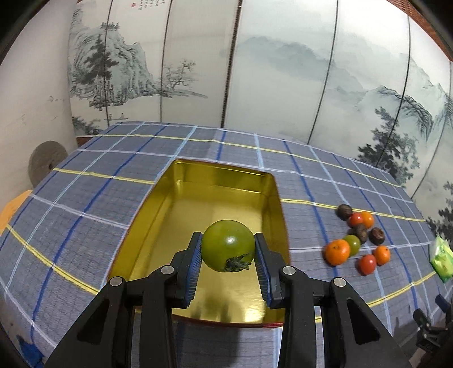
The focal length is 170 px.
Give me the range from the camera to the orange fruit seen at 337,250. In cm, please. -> 20.0 centimeters
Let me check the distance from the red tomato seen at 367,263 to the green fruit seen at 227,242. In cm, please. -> 25.3 centimeters
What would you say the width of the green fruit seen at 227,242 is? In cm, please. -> 3.3 centimeters
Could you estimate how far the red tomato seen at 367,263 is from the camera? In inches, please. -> 7.4 inches
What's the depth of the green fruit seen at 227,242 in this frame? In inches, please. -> 3.8 inches
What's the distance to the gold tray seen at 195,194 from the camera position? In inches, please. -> 11.8 inches
